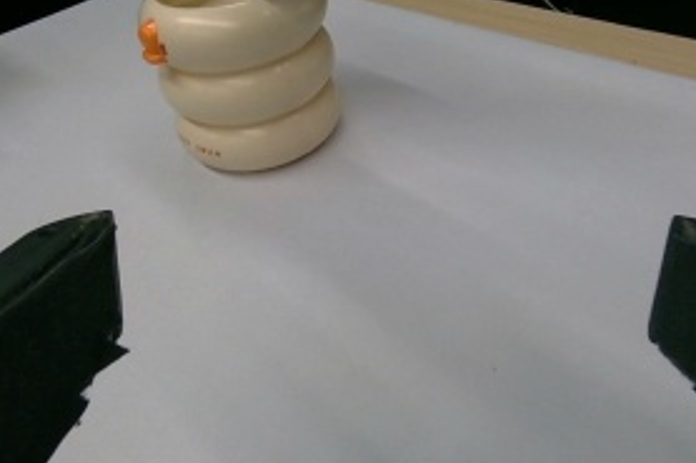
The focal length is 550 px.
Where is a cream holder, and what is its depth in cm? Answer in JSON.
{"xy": [239, 46], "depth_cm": 26.5}
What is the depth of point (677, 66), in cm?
37.7
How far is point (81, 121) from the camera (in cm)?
40.3
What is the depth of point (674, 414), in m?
0.181
